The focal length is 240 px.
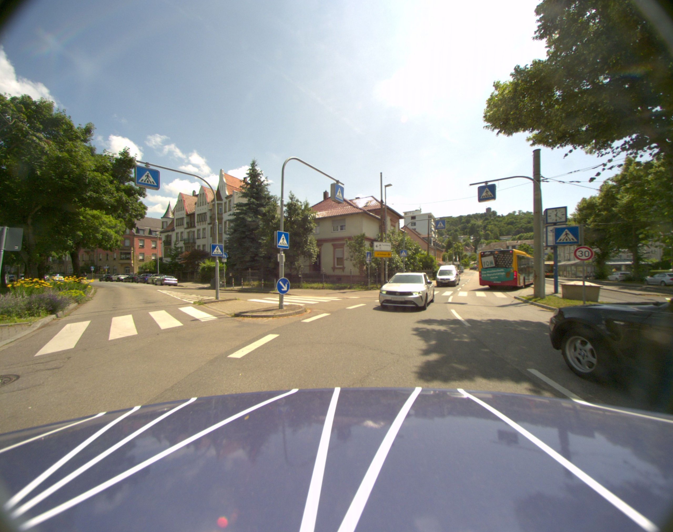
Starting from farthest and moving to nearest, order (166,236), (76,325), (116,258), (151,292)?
(116,258)
(166,236)
(151,292)
(76,325)

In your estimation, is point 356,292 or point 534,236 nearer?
point 534,236

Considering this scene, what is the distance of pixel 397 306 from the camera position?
919 cm

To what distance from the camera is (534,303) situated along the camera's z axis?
11.1 m

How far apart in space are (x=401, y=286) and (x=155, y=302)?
44.2ft

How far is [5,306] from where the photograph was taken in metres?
7.98

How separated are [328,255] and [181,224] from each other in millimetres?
42234

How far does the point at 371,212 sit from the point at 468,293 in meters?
15.1

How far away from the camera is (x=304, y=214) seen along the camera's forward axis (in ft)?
68.8

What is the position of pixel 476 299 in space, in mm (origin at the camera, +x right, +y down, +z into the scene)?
(7967, 1907, 13494)

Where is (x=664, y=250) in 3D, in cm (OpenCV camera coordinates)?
(925, -43, 666)

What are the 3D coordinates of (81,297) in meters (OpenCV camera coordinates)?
(-13.01, 1.59, 12.37)

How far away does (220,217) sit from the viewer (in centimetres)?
4171

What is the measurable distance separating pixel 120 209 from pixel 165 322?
1267 centimetres

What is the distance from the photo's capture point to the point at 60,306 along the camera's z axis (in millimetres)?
9030

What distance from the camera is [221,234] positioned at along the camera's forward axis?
41910 millimetres

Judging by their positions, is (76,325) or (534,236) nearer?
(76,325)

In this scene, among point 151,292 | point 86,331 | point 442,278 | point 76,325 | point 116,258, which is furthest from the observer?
point 116,258

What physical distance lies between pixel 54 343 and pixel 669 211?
16.4 metres

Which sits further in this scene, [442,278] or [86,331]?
[442,278]

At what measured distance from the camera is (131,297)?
52.9 feet

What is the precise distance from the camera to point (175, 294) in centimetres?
1848

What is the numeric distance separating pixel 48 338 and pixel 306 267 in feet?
71.6
